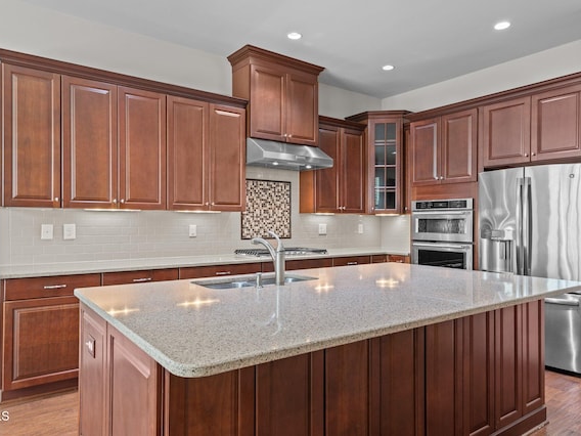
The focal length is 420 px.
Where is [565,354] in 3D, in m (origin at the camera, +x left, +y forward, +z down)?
(-2.24, 3.39, 1.11)

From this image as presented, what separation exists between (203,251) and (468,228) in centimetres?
268

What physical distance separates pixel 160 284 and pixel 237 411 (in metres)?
1.10

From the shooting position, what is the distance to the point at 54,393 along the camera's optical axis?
305cm

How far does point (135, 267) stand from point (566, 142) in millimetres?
3660

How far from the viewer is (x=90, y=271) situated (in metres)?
3.10

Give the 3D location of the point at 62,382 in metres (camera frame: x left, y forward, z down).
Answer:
(1.62, 3.08, 1.17)

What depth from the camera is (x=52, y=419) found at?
2.67 metres

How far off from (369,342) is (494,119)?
3.22 meters

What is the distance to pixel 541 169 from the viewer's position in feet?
11.6

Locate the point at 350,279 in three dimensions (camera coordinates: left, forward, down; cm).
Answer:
(-35, 244, 36)

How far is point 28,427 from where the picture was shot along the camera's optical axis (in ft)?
8.41

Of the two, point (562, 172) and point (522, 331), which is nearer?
point (522, 331)

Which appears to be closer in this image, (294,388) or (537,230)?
(294,388)

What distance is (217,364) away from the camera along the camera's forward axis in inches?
40.8

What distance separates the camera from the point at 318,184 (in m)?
4.85

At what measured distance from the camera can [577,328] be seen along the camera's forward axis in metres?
3.35

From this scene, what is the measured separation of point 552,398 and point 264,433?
8.14ft

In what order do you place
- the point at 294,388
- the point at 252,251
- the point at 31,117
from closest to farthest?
the point at 294,388 < the point at 31,117 < the point at 252,251

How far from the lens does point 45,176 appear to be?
315 cm

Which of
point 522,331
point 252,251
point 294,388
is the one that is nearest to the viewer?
point 294,388

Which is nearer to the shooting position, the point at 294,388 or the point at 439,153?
the point at 294,388

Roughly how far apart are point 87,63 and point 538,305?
3875 millimetres
